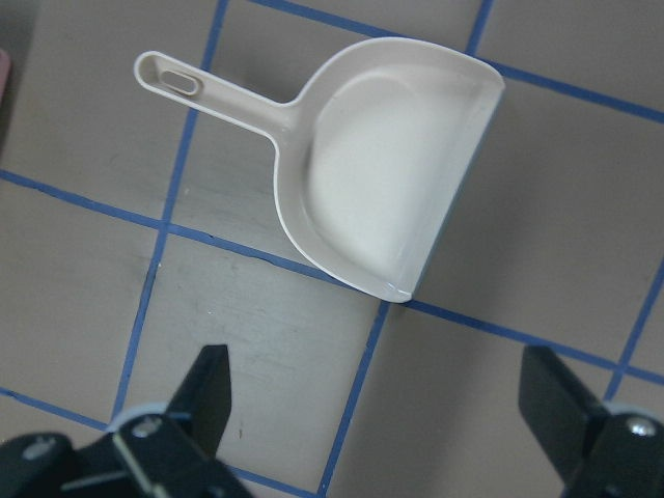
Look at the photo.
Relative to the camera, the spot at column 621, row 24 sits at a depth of 452mm.
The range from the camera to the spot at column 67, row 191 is 496mm.
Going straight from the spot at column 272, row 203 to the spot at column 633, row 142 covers 353mm.
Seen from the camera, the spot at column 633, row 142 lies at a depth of 456mm.
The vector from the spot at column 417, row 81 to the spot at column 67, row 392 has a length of 484mm.
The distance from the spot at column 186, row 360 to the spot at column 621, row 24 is 540mm.
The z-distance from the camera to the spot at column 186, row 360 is 497mm.
